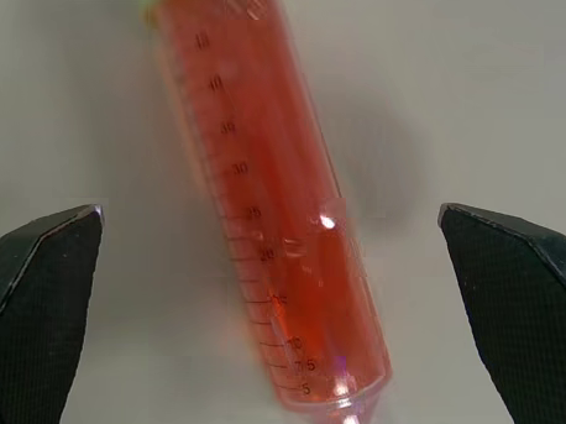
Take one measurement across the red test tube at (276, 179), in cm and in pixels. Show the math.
True span ≈ 2.9 cm
Edge pixels: (210, 198), (331, 165)
Span in pixels = √((331 - 210)² + (198 - 165)²) = 125 px
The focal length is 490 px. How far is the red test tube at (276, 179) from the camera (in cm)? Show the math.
Distance = focal length × true span / span in pixels = 490 × 2.9 / 125 = 11.4 cm
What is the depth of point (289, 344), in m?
0.109
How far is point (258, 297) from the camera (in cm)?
11.0
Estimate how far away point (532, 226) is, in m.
0.078
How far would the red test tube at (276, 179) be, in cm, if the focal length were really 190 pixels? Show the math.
Distance = focal length × true span / span in pixels = 190 × 2.9 / 125 = 4.4 cm
